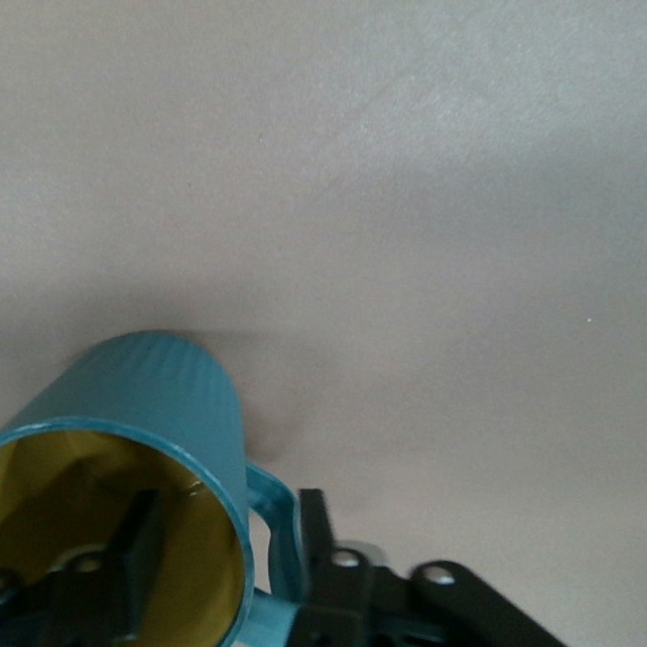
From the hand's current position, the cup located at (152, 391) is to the left.
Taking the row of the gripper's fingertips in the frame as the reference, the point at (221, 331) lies above it.
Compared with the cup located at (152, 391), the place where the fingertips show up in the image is lower.
